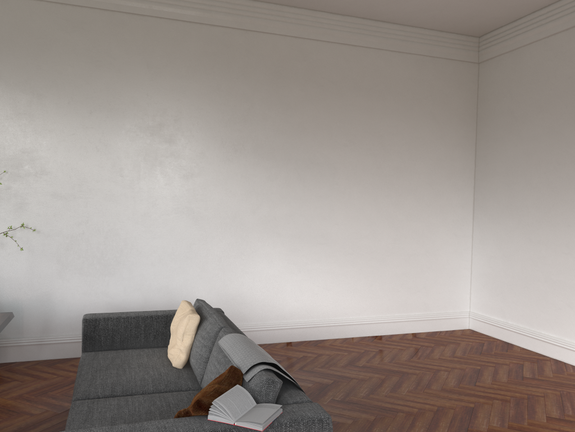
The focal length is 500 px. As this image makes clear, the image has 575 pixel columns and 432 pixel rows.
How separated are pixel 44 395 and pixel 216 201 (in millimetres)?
2592

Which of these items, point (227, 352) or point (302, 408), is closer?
point (302, 408)

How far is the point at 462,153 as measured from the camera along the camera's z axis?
22.3 ft

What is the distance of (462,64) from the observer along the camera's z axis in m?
6.73

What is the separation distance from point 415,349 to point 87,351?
361 cm

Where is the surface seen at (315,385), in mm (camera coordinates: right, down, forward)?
(261, 1456, 4576)

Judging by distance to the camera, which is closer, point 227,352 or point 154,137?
point 227,352

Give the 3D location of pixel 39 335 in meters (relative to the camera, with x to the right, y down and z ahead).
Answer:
(-2.57, 1.12, 5.15)

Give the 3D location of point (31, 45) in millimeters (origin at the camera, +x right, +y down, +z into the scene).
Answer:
(-2575, -1825, 5011)

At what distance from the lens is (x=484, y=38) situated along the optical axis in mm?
6643

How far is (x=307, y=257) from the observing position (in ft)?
20.0

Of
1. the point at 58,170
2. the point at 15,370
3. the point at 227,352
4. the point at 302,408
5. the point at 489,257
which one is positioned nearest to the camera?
the point at 302,408

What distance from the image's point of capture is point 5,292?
16.5 ft

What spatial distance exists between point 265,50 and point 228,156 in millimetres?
1312

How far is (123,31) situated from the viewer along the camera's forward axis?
5292 mm

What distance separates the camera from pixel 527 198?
5998 mm

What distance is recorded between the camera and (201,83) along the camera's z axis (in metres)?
5.59

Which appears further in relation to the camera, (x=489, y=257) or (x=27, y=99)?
(x=489, y=257)

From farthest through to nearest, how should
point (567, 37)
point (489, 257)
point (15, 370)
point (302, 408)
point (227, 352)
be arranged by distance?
point (489, 257) > point (567, 37) > point (15, 370) > point (227, 352) > point (302, 408)

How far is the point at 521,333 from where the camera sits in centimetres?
602

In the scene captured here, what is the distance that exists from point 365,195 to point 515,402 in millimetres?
2964

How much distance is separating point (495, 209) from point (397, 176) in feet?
4.43

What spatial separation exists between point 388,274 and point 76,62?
4409 mm
